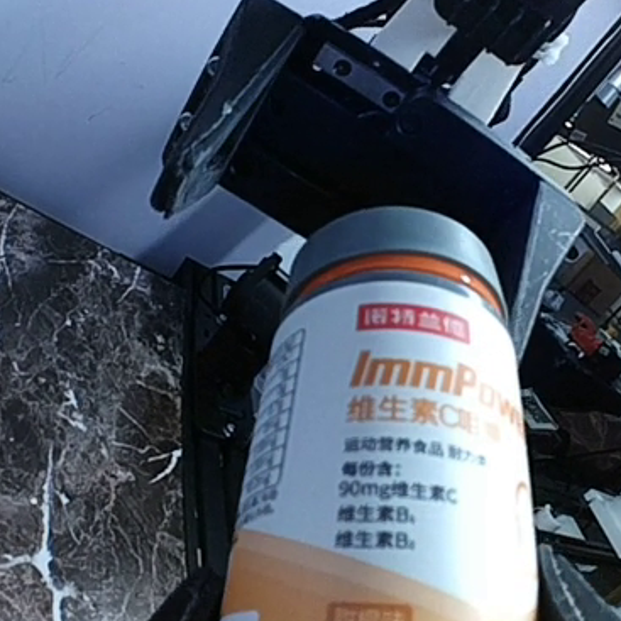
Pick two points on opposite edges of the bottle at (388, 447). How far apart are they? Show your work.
True size ≈ 4.7 cm
Opposite edges: (251, 447), (525, 447)
Size in pixels = 525 - 251 = 274 px
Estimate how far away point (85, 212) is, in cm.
68.7
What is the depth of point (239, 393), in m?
0.585
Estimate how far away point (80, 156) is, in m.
0.649
